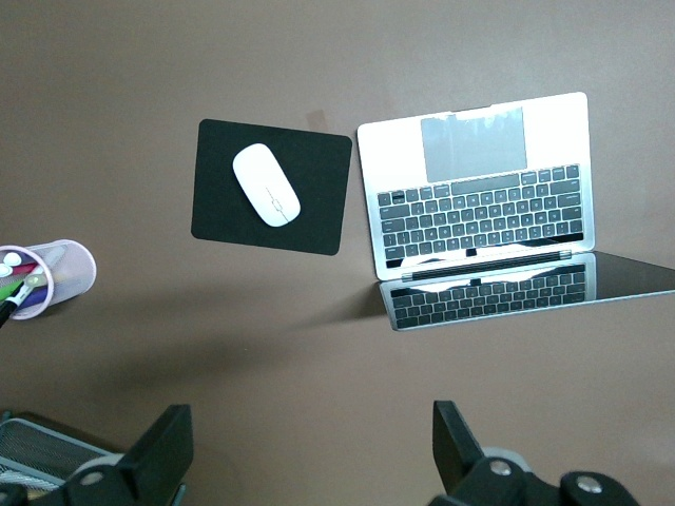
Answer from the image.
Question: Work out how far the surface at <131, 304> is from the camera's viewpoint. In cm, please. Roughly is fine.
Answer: 58 cm.

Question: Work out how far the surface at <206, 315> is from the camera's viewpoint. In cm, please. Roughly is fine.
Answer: 58 cm.

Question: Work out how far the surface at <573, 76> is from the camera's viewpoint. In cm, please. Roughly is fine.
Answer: 53 cm.

